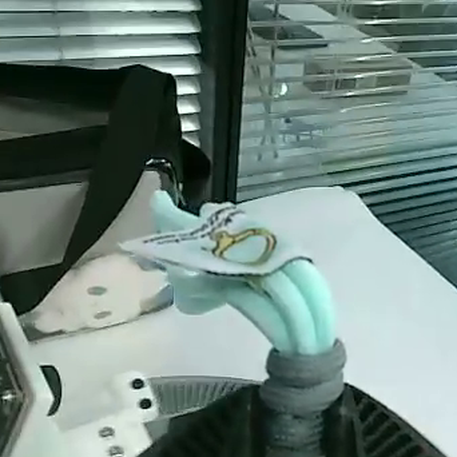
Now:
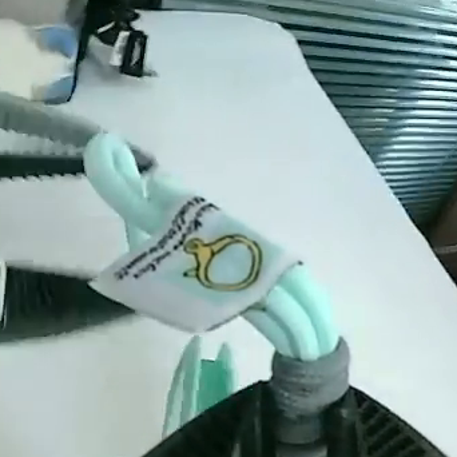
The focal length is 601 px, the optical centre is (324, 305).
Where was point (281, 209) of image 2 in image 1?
[375, 355]
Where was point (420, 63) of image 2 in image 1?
out of view
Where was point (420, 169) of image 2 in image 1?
out of view
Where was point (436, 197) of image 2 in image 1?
out of view
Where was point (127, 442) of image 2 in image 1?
out of view
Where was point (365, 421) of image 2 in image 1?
on the gripper
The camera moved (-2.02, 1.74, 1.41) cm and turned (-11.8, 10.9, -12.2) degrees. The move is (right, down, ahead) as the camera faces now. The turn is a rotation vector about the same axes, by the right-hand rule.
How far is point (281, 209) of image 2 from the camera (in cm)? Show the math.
Match in image 1: (375, 355)
Lens distortion: small
Without the rotation = (375, 355) rotated by (11.8, -10.9, 12.2) degrees = (262, 229)
Parallax in y = 229 − 209 = 20 px
Pixels from centre = 229 − 305 = -76 px
Depth = (focal length × move down − pixels from centre × move ahead) ÷ parallax = (601 × 1.74 − (-76) × 1.41) ÷ 20 = (1045.74 − (-107.16)) ÷ 20 = 1152.9 ÷ 20 = 57.6 cm
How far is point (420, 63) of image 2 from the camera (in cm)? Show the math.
Match in image 1: out of view, so can't triangulate
Depth by eye ≈ 100.1 cm
